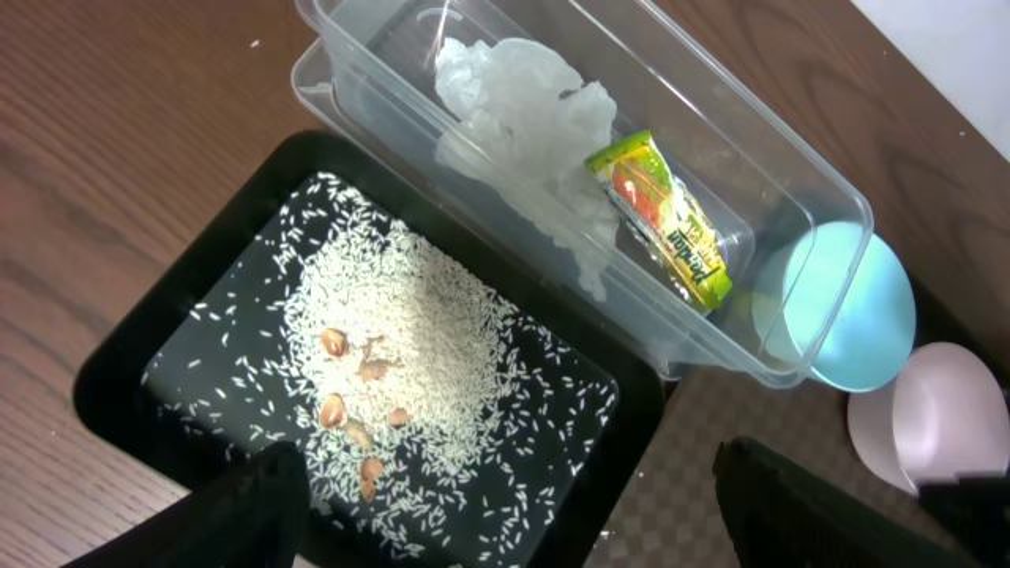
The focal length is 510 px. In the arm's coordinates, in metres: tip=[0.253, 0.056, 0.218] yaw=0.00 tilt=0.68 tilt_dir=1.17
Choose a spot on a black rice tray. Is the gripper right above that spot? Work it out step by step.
Black rice tray: pixel (507, 444)
Going straight down, the gripper lands at: (393, 397)
Error right in the picture ≈ 0.072 m
Error up in the picture ≈ -0.030 m
Picture right, in the arm's axes = (cos(yaw), sin(yaw)) = (cos(0.00), sin(0.00)) = (1.000, 0.000)
Picture up, in the arm's axes = (-sin(yaw), cos(yaw)) = (0.000, 1.000)
Move = error right · picture right + error up · picture up = 0.072 · (1.000, 0.000) + (-0.030) · (0.000, 1.000) = (0.072, -0.030) m
Goal = tip + move = (0.253, 0.056) + (0.072, -0.030) = (0.325, 0.026) m
Distance to move = √(0.072² + (-0.030)²) = 0.078 m
Lined up (within 0.02 m)? 0.078 ≥ 0.02, so no
